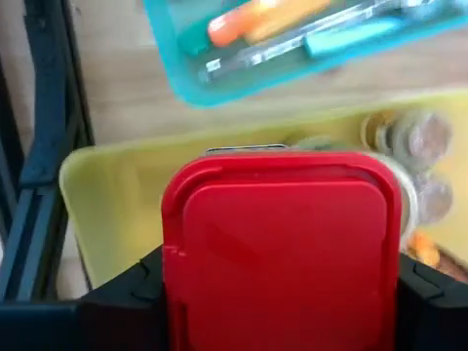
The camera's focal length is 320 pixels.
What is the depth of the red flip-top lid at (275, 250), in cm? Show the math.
True size ≈ 4.6 cm
Endpoints: (163, 250), (399, 250)
Size in the image = 399 − 163 = 236 px
Distance from the camera = focal length × true size ÷ size in the image = 320 × 4.6 ÷ 236 = 6.2 cm
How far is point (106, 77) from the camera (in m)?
0.232
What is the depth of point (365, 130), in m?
0.238
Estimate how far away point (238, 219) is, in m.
0.059
